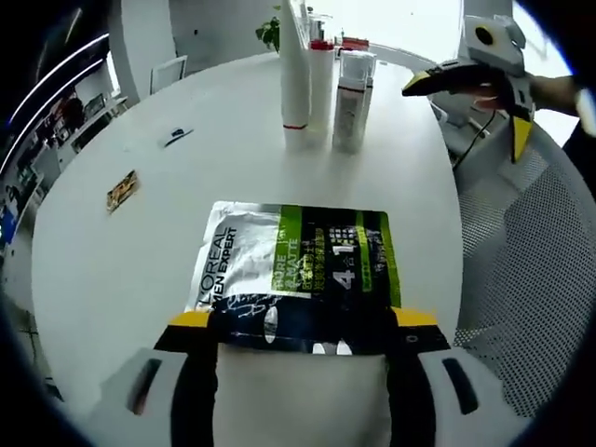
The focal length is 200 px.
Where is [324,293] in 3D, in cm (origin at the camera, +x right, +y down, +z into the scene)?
(1.5, 4.9, 13.1)

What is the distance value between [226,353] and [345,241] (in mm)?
123

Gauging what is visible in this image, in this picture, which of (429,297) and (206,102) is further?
(206,102)

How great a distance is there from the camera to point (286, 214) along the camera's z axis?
170mm

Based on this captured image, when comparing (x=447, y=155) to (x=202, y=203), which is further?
(x=447, y=155)

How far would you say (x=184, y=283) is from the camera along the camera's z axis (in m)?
0.132

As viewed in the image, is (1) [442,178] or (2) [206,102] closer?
(1) [442,178]

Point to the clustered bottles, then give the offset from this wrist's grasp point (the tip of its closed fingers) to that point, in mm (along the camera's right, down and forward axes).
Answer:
[320,88], offset (25, -213, 74)

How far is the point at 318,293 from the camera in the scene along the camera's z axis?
13.0cm

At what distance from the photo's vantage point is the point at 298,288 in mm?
133

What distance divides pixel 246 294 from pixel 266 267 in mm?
26

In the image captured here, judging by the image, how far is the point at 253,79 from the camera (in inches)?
18.64

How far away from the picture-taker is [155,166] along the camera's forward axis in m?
0.222

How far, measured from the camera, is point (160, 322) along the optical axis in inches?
4.34

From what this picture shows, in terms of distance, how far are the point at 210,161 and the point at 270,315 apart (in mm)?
194

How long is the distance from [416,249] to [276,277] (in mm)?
123

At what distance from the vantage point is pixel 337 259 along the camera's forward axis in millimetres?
147

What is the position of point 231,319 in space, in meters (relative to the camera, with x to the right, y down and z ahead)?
(-0.049, 0.066, 0.117)
